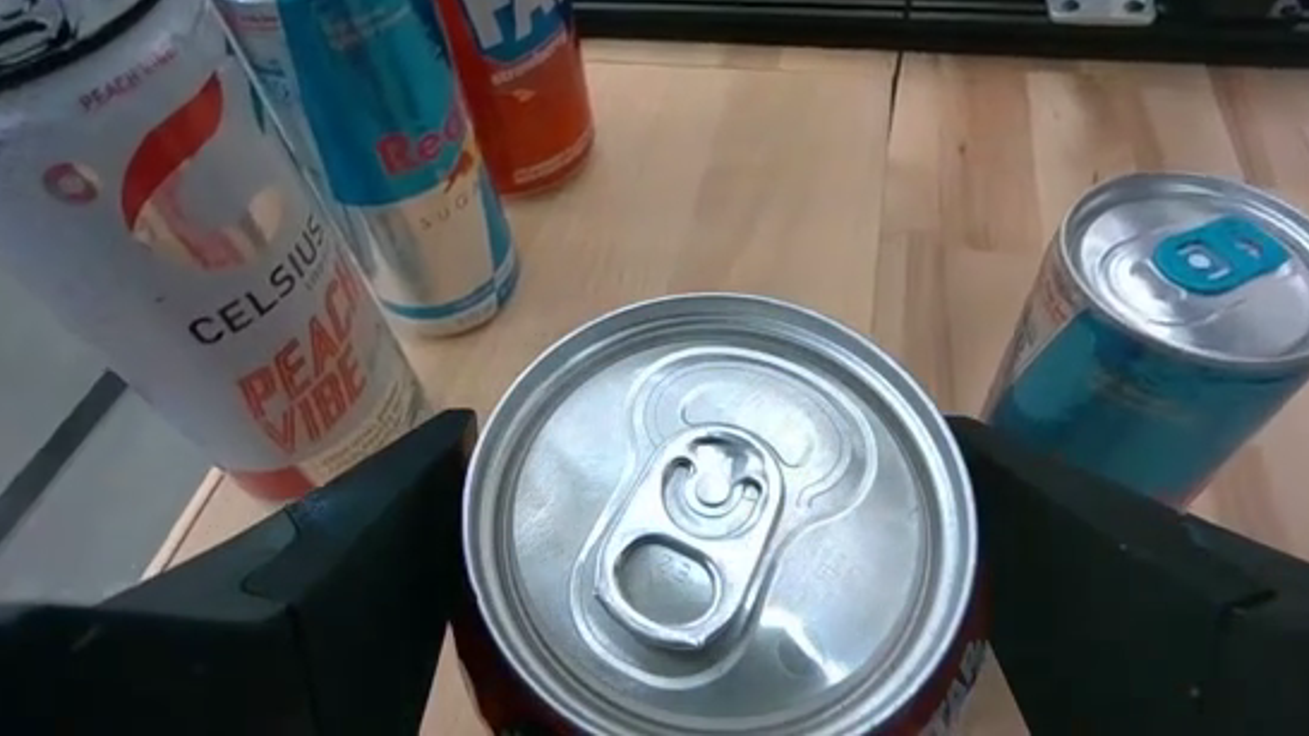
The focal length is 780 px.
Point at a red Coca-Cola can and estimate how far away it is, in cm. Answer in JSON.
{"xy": [722, 511], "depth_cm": 8.2}
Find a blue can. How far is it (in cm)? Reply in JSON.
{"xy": [1192, 305], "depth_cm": 14.7}
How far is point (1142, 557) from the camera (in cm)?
6.6
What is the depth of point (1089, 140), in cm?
37.3
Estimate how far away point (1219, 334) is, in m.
0.14
